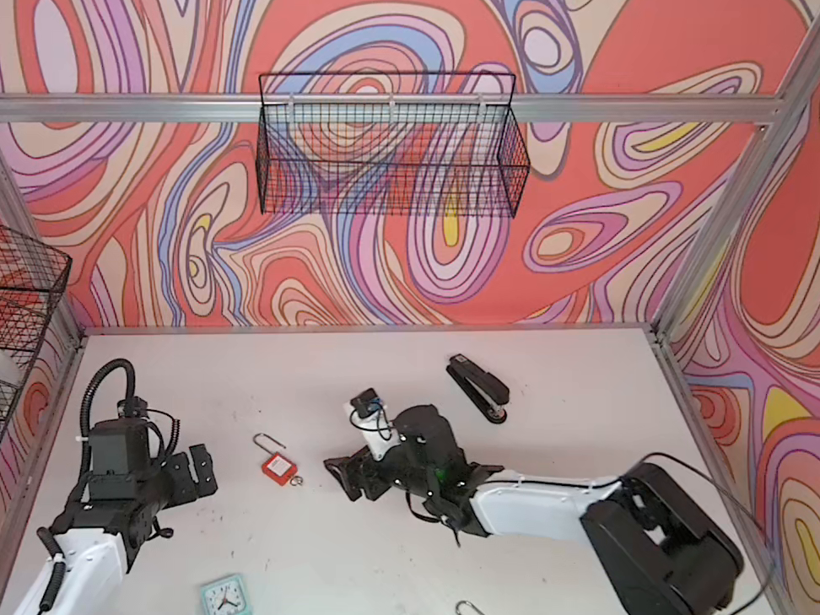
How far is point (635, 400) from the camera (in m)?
1.132
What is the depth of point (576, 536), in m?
0.585
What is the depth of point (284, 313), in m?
1.254
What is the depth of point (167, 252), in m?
1.142
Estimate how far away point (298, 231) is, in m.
1.115
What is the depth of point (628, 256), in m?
1.173
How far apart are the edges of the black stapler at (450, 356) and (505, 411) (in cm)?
14.8
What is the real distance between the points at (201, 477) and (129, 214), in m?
0.538
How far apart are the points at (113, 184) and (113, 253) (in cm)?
14.1
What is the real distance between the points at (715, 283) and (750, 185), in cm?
18.1
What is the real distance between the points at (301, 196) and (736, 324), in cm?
78.0
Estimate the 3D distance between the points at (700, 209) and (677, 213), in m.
0.039
